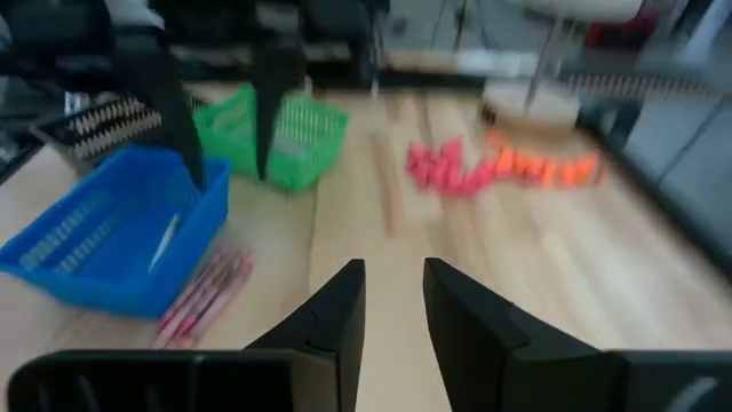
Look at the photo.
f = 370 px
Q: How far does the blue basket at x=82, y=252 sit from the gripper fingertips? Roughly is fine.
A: about 32 centimeters
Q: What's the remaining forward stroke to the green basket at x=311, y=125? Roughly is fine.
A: about 37 centimeters
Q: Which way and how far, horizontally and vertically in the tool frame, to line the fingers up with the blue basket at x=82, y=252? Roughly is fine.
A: left 25 centimeters and down 9 centimeters
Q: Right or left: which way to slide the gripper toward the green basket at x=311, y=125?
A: left
